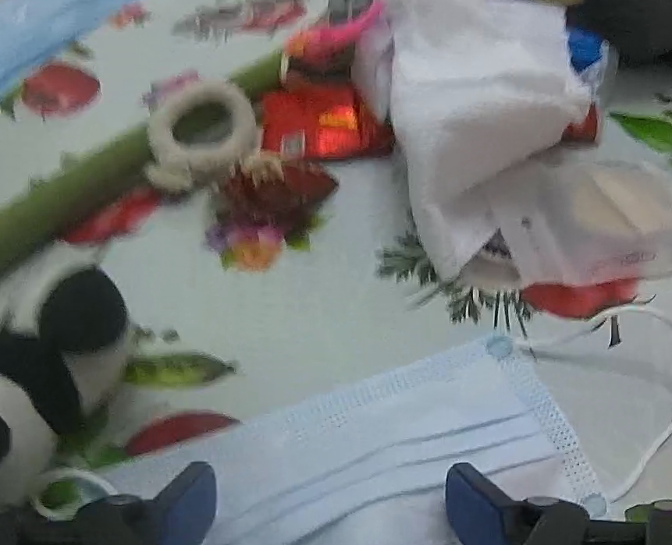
farther object (point (442, 25) | the panda plush seen at (41, 362)): point (442, 25)
farther object (the light blue face mask seen at (385, 447) | point (93, 140)): point (93, 140)
farther object (point (669, 141) | point (257, 362)): point (669, 141)
farther object (point (435, 69) | point (245, 53)): point (245, 53)
point (181, 30) depth estimate: 478mm
range the panda plush seen at (41, 362) to point (257, 362): 87mm
Euclidean point (245, 53)–the light blue face mask seen at (385, 447): 344mm
